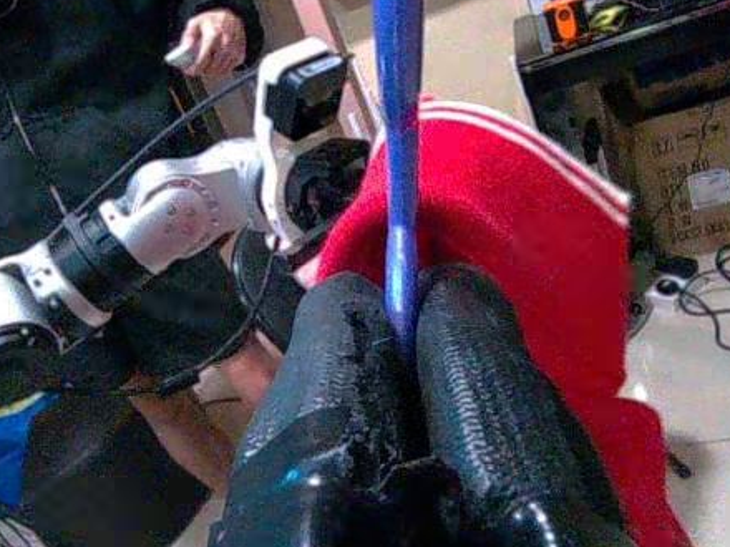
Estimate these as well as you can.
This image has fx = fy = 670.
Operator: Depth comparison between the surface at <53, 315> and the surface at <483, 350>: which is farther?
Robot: The surface at <53, 315>.
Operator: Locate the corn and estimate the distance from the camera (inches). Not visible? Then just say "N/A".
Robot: N/A
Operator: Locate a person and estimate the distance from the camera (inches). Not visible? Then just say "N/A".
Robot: <40, 42>, 35 inches
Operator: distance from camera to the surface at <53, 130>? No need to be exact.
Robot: 35 inches.
